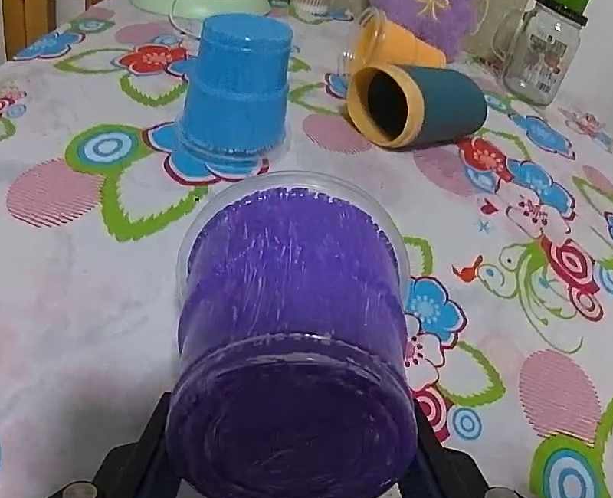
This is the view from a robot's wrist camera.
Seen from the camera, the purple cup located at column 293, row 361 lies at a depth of 0.08 m.
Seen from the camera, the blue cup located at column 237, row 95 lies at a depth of 0.26 m.
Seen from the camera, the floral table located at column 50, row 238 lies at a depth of 0.21 m.
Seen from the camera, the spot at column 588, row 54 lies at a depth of 0.61 m.
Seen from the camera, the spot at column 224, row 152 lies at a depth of 0.28 m.
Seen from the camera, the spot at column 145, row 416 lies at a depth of 0.16 m.
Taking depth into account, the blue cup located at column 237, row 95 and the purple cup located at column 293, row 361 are 0.21 m apart.
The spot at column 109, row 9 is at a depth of 0.47 m.
